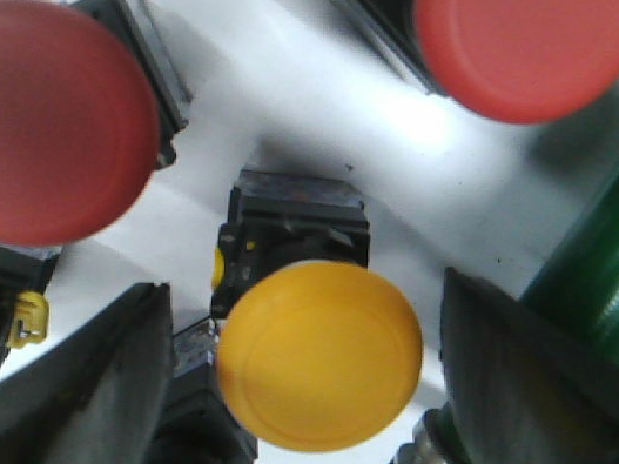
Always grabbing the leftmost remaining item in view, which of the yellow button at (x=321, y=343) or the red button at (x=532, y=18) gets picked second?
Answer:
the red button
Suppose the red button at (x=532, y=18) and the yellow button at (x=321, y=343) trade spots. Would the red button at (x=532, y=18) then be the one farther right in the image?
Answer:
no
